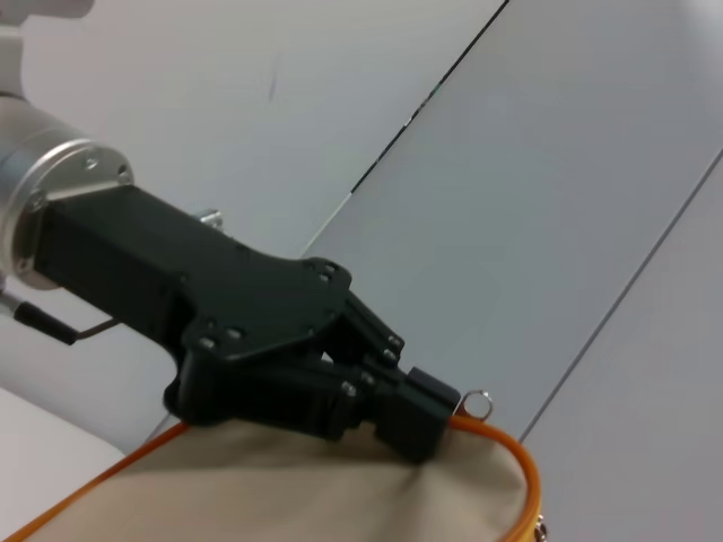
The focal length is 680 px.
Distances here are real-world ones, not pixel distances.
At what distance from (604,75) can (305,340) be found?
0.639m

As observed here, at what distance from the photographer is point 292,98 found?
78.8 centimetres

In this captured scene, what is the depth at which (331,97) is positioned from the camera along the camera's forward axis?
2.686 ft

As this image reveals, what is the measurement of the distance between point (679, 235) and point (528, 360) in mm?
163

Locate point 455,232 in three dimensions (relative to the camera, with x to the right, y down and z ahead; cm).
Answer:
(9.2, -4.3, 72.8)

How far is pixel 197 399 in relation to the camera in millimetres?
200

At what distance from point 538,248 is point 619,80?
0.218 m

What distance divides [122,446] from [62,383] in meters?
0.113

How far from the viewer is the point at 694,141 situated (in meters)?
0.624

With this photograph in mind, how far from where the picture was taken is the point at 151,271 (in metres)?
0.219

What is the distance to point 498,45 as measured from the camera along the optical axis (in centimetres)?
88.8

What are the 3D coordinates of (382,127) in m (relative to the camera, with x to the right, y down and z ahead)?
(0.017, -0.187, 0.878)

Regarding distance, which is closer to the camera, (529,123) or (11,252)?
(11,252)

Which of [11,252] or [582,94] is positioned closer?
[11,252]

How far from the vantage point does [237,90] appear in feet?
2.443

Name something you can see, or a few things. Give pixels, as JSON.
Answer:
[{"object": "small silver ring", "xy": [480, 402]}]

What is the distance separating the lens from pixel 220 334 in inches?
7.88

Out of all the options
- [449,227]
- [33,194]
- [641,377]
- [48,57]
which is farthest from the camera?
[449,227]
